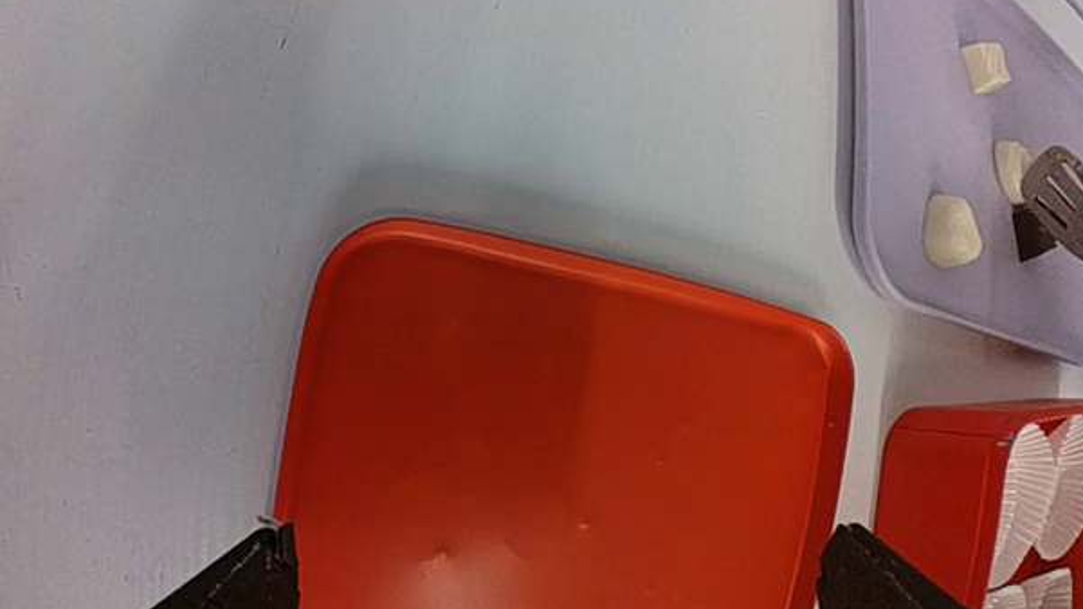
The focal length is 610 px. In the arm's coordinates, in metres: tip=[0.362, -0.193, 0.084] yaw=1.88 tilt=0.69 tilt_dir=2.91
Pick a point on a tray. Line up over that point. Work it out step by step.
Tray: at (901, 53)
Where the gripper would land: (452, 482)
Error right in the image ≈ 0.205 m
Error up in the image ≈ 0.172 m
Image right, in the arm's axes = (cos(yaw), sin(yaw)) = (cos(1.88), sin(1.88)) = (-0.304, 0.953)
Image up, in the arm's axes = (-sin(yaw), cos(yaw)) = (-0.953, -0.304)
Move = error right × image right + error up × image up = 0.205 × (-0.304, 0.953) + 0.172 × (-0.953, -0.304) = (-0.226, 0.143) m
New position = tip + move = (0.362, -0.193) + (-0.226, 0.143) = (0.136, -0.050) m
Distance to move = √((-0.226)² + 0.143²) = 0.267 m
Lined up to begin with (within 0.02 m)? 0.267 ≥ 0.02, so no
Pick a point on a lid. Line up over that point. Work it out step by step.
Lid: at (543, 413)
Where the gripper would land: (452, 482)
Error right in the image ≈ 0.027 m
Error up in the image ≈ 0.019 m
Image right, in the arm's axes = (cos(yaw), sin(yaw)) = (cos(1.88), sin(1.88)) = (-0.304, 0.953)
Image up, in the arm's axes = (-sin(yaw), cos(yaw)) = (-0.953, -0.304)
Move = error right × image right + error up × image up = 0.027 × (-0.304, 0.953) + 0.019 × (-0.953, -0.304) = (-0.026, 0.020) m
New position = tip + move = (0.362, -0.193) + (-0.026, 0.020) = (0.336, -0.173) m
Distance to move = √((-0.026)² + 0.020²) = 0.033 m
Lined up to begin with (within 0.02 m)? 0.033 ≥ 0.02, so no
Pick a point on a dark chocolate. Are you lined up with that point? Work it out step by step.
Dark chocolate: at (1031, 238)
Where the gripper would land: (452, 482)
Error right in the image ≈ 0.294 m
Error up in the image ≈ 0.086 m
Image right, in the arm's axes = (cos(yaw), sin(yaw)) = (cos(1.88), sin(1.88)) = (-0.304, 0.953)
Image up, in the arm's axes = (-sin(yaw), cos(yaw)) = (-0.953, -0.304)
Move = error right × image right + error up × image up = 0.294 × (-0.304, 0.953) + 0.086 × (-0.953, -0.304) = (-0.171, 0.254) m
New position = tip + move = (0.362, -0.193) + (-0.171, 0.254) = (0.191, 0.061) m
Distance to move = √((-0.171)² + 0.254²) = 0.306 m
Lined up (within 0.02 m)? 0.306 ≥ 0.02, so no
